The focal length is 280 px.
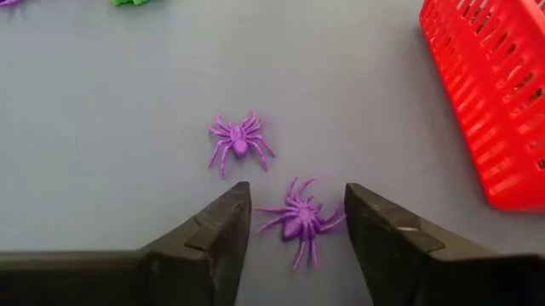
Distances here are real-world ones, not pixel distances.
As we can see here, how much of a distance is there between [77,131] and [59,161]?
15 mm

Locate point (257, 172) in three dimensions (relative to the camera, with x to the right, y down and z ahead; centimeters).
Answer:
(-0.6, 0.9, 11.6)

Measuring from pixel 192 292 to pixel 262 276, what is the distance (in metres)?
0.05

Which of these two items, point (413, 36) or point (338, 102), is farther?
point (413, 36)

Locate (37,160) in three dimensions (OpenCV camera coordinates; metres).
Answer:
(-0.094, 0.003, 0.110)

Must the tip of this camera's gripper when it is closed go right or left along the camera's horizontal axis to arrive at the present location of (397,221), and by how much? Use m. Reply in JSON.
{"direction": "right", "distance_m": 0.022}

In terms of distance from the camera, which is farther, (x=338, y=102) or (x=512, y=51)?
(x=338, y=102)

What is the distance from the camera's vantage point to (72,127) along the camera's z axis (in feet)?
0.39

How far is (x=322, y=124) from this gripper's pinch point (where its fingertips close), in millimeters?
40

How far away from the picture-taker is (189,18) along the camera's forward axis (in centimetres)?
15.6

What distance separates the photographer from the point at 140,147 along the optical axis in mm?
116

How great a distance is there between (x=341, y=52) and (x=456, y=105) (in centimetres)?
6.4

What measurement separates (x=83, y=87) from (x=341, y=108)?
4.83 inches

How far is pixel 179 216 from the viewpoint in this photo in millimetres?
105

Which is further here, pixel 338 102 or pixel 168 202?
pixel 338 102

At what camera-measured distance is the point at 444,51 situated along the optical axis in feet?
0.48

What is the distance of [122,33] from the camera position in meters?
0.15

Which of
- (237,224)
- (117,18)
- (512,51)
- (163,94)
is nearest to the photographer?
(237,224)

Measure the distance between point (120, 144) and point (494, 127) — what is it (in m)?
0.15

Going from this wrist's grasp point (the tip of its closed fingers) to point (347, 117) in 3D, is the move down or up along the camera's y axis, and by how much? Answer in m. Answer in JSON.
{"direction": "up", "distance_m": 0.035}

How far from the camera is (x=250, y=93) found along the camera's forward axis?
13.5cm

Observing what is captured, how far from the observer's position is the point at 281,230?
0.10 meters

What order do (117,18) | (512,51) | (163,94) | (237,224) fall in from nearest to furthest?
(237,224), (512,51), (163,94), (117,18)

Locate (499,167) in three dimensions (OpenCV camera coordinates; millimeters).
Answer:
(92, 6, 110)

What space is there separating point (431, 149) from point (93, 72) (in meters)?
0.17

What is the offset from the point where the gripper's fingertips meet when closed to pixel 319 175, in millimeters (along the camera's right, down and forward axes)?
(10, -8, 8)

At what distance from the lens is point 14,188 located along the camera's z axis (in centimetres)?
10.4
